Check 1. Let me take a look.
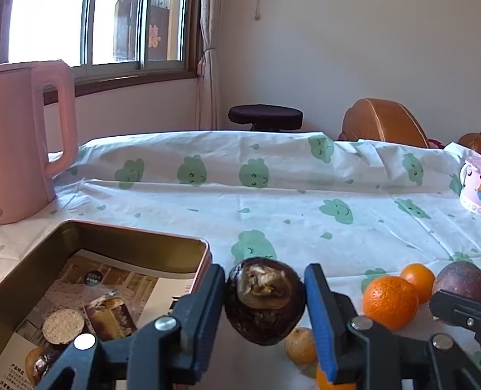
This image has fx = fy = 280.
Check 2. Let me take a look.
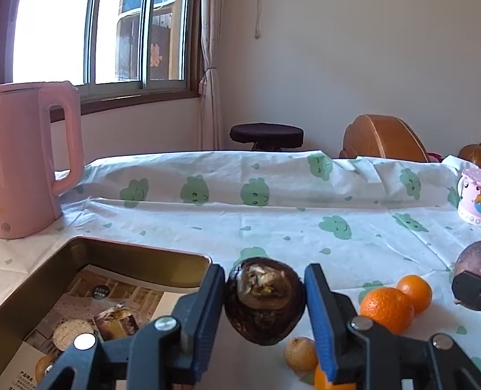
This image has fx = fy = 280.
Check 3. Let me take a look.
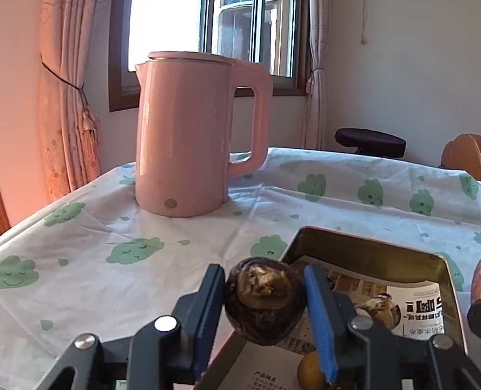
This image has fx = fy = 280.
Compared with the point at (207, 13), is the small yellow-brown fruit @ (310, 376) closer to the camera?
yes
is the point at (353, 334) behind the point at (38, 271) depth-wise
no
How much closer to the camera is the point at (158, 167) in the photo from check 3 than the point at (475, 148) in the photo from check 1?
4 ft
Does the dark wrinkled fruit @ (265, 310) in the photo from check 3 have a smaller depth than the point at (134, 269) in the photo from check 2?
yes
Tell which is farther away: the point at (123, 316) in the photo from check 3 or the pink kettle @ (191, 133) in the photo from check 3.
the pink kettle @ (191, 133) in the photo from check 3
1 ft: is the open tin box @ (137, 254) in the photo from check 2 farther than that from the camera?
no
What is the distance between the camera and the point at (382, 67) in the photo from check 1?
7 ft
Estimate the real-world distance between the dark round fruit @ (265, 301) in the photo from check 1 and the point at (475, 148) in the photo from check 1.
9 ft
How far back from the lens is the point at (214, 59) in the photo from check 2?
7 ft
